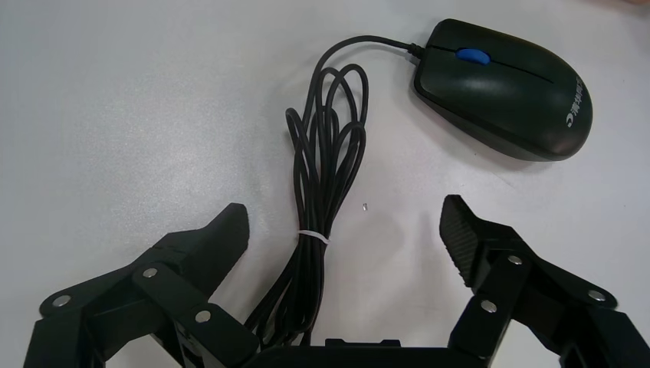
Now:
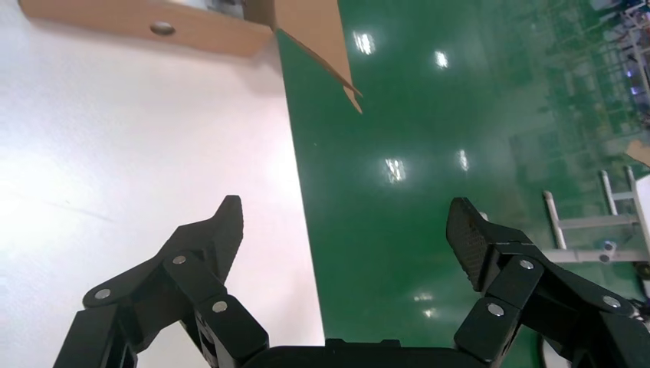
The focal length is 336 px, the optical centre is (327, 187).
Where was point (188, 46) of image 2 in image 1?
out of view
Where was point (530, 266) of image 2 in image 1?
on the gripper
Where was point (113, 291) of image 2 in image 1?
on the gripper
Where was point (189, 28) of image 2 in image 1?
out of view
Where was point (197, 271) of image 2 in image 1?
on the gripper
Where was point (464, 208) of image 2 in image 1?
on the gripper
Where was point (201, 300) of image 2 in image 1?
on the gripper
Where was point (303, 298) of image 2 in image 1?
out of view
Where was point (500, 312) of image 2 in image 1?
on the gripper
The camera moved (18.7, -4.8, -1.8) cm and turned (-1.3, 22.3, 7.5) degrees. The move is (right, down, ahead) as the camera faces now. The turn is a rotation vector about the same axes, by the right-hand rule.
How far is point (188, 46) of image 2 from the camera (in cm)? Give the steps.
Same point in image 1: out of view, so can't triangulate
Estimated depth ≈ 29.8 cm
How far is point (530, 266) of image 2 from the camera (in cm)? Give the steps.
Same point in image 1: it moves with the camera, so can't triangulate
Estimated depth ≈ 10.0 cm
